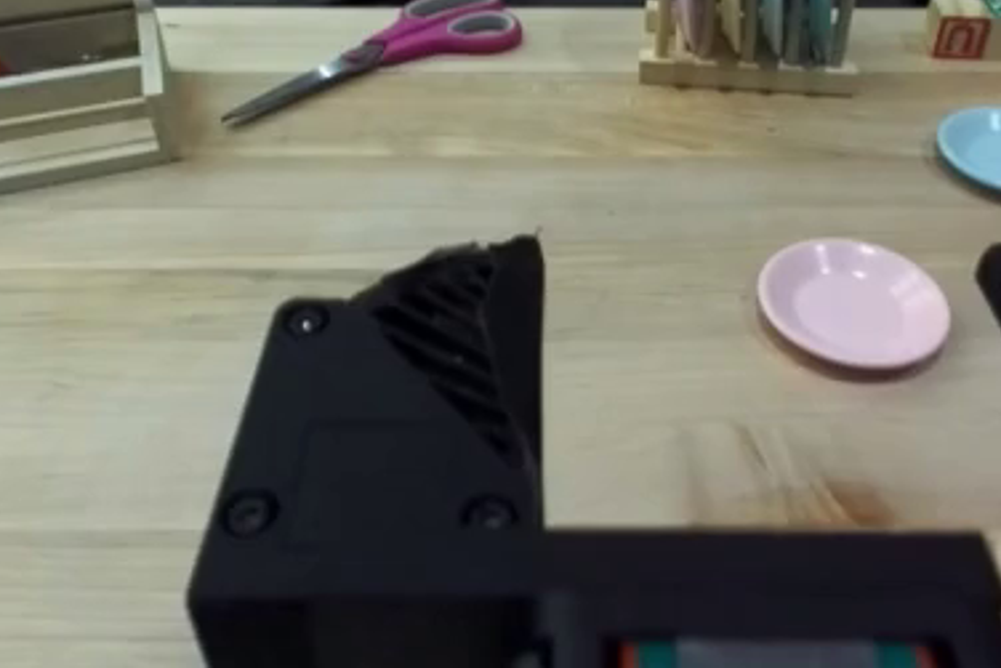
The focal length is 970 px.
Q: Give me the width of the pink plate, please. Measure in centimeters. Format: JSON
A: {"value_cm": 7.9}
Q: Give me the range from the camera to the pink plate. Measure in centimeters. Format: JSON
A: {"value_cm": 41.8}
